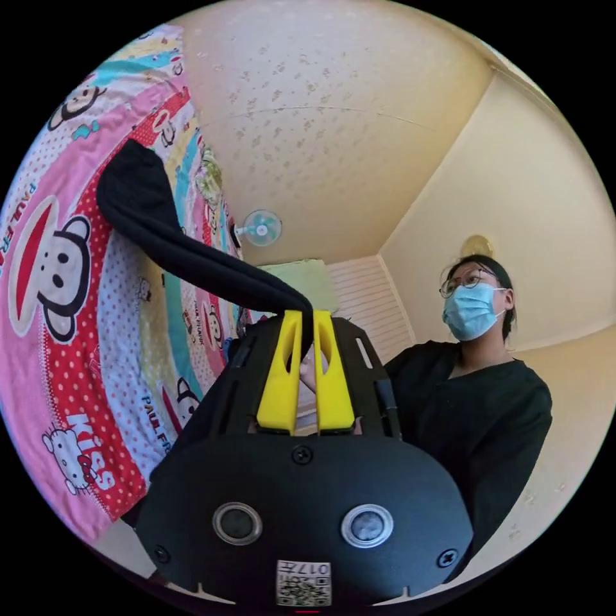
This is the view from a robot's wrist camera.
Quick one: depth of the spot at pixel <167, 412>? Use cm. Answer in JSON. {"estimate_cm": 28}
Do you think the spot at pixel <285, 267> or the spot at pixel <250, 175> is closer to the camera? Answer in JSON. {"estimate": "spot at pixel <250, 175>"}
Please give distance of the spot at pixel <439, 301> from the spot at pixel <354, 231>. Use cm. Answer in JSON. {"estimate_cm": 164}
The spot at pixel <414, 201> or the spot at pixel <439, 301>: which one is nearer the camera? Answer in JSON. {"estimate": "spot at pixel <414, 201>"}
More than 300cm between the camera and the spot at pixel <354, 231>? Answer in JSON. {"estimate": false}
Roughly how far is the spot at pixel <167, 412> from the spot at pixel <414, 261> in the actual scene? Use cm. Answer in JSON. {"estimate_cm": 312}
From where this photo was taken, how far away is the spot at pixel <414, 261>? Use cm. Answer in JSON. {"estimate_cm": 250}
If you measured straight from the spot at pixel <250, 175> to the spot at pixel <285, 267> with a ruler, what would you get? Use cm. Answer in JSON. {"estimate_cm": 131}
